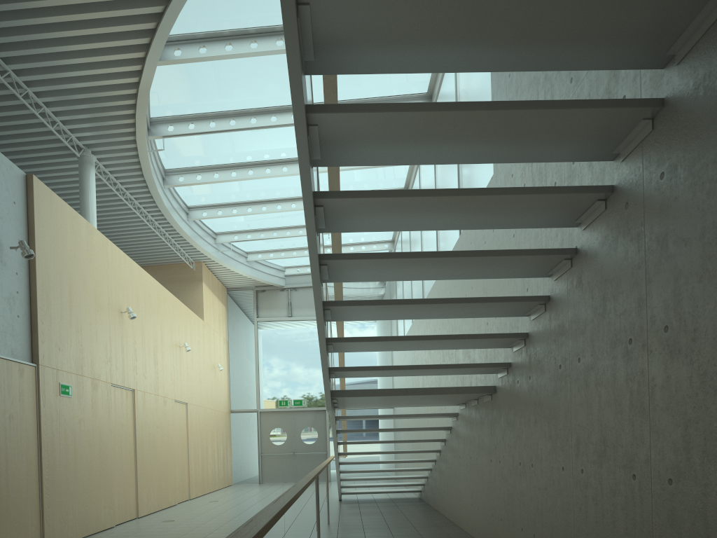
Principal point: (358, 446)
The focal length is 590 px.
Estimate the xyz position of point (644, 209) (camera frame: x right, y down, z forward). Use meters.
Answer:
(1.30, -1.08, 2.70)

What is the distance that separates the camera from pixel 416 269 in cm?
369

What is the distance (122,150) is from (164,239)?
3.37 metres

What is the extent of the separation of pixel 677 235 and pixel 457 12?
122 cm

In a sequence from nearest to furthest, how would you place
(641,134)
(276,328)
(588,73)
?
(641,134) < (588,73) < (276,328)

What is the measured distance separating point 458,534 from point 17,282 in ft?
18.0

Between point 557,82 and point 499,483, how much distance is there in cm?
311

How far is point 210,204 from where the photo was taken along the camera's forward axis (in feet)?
39.3

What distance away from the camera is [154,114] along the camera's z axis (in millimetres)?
8460

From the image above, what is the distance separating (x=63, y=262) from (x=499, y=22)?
6.38 metres

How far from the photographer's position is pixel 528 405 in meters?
4.50

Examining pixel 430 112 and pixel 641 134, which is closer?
pixel 430 112

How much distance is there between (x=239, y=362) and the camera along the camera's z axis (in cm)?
1718

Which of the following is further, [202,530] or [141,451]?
[141,451]

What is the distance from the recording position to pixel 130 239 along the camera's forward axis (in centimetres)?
1218

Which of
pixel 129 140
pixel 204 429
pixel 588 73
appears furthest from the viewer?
pixel 204 429

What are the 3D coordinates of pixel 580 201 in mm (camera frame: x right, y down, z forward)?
(1155, -1280, 3100)

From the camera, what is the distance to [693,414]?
2.37 meters

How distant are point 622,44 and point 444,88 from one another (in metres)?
6.29

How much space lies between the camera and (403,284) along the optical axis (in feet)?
44.9

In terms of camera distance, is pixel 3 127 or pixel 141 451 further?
pixel 141 451

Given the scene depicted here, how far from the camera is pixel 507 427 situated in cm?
511

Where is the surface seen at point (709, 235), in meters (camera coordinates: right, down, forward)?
(1.32, -0.79, 2.23)
